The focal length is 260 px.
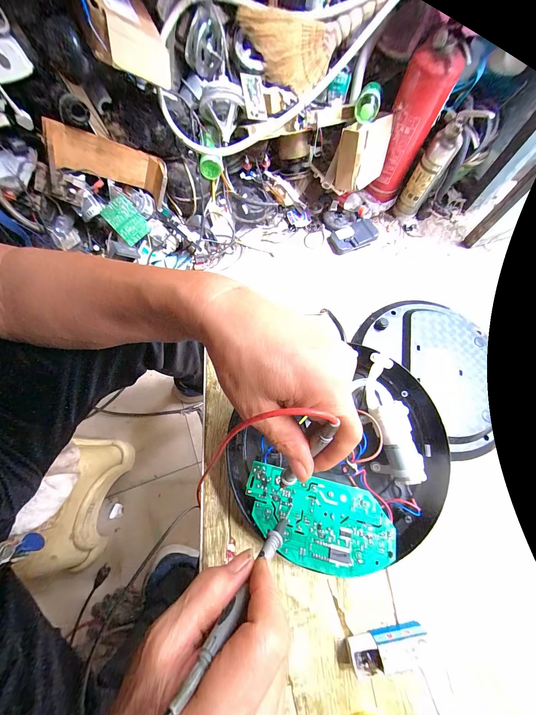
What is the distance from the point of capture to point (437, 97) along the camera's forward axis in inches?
28.71

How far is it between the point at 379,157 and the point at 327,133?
187 mm

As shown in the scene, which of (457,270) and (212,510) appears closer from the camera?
(212,510)

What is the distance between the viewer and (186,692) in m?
0.123

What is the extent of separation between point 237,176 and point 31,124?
0.573 meters

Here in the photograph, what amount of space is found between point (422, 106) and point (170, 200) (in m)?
0.831

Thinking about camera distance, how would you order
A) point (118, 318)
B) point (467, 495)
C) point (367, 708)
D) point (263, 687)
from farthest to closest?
point (467, 495) → point (367, 708) → point (118, 318) → point (263, 687)

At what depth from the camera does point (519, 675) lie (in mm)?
251

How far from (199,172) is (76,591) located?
1.200m

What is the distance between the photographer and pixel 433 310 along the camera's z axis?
0.361 metres

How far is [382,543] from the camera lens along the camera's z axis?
0.237 m

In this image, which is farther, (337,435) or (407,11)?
(407,11)

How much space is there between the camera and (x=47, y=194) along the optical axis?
0.759 meters

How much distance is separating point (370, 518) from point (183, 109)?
43.41 inches

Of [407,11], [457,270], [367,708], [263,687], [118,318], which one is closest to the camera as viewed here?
[263,687]

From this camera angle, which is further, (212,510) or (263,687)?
(212,510)

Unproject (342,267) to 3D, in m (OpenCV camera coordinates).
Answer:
(0.303, -0.364, 1.045)

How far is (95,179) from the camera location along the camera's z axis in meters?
0.779

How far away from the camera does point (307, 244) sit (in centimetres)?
102.2

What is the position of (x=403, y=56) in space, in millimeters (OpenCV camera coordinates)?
(434, -960, 819)

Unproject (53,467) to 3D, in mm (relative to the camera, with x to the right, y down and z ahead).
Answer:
(-412, 212, 493)

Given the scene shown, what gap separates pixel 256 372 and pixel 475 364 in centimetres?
33.1

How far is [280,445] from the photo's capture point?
170 millimetres
